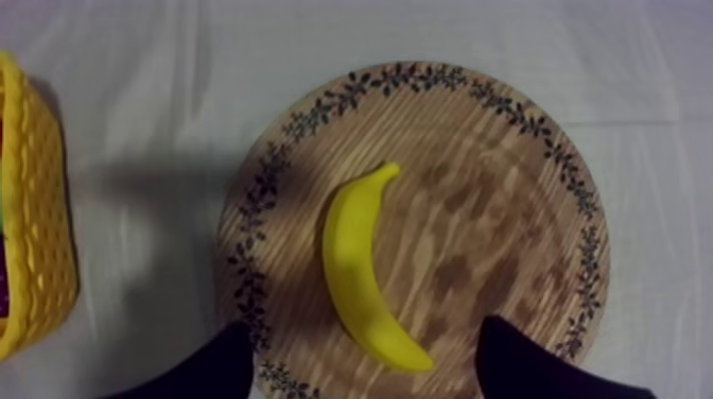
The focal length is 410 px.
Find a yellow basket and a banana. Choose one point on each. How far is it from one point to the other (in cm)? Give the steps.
Yellow basket: pixel (40, 265), depth: about 21.7 cm
Banana: pixel (380, 335), depth: about 29.4 cm
Gap in the image plane: about 24.0 cm
Depth gap = 29.4 - 21.7 = 7.7 cm
Total distance = sqrt(gap in the image plane^2 + depth gap^2) = sqrt(24.0^2 + 7.7^2) = 25.2 cm
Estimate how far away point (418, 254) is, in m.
0.32
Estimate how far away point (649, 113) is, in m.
0.36
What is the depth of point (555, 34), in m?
0.37
